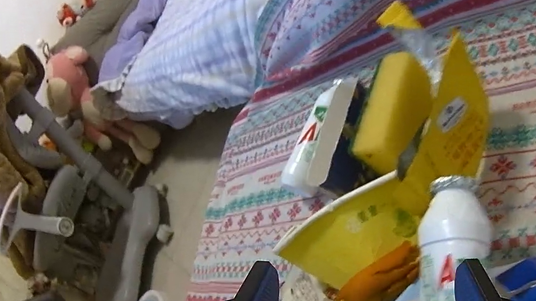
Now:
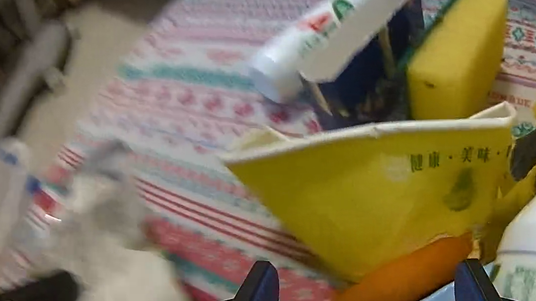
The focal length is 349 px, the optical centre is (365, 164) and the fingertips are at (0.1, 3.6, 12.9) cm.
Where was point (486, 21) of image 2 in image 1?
[395, 85]
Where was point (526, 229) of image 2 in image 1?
[423, 231]
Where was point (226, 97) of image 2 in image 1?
[281, 206]
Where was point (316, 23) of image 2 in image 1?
[308, 133]
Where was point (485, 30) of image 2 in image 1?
[395, 93]
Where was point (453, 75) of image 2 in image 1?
[378, 142]
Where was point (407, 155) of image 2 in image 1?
[355, 214]
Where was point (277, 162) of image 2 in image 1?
[296, 243]
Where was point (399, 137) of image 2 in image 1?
[344, 204]
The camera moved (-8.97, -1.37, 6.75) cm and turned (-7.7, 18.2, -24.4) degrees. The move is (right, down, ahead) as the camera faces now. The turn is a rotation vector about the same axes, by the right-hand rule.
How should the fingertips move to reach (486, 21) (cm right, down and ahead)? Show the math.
In image 1: (395, 85)
Lens distortion: too large to triangulate
Estimated depth ≈ 17.5 cm
Right of the camera ≈ 6.8 cm
Down from the camera ≈ -8.0 cm
Offset = (right, down, depth) - fingertips = (6.8, -8.0, 17.5) - (0.1, 3.6, 12.9) = (6.7, -11.6, 4.6) cm
Between the fingers? no
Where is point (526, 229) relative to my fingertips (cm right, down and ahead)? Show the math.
In image 1: (423, 231)
Lens distortion: large, but it mostly cancels out here
Without the rotation = (423, 231) rotated by (7.7, -18.2, 24.4) degrees = (291, 179)
Parallax in x = 291 - 526 = -235 px
Pixels from centre = 291 - 365 = -74 px
Depth = (focal length · move right - pixels from centre · move ahead) / parallax = (349 · (-8.97) - (-74) · 6.75) / (-235) = (-3130.53 - (-499.5)) / (-235) = -2631.03 / (-235) = 11.2 cm
Right of the camera ≈ 5.7 cm
Down from the camera ≈ 2.3 cm
Offset = (right, down, depth) - fingertips = (5.7, 2.3, 11.2) - (0.1, 3.6, 12.9) = (5.6, -1.3, -1.7) cm
Between the fingers? no
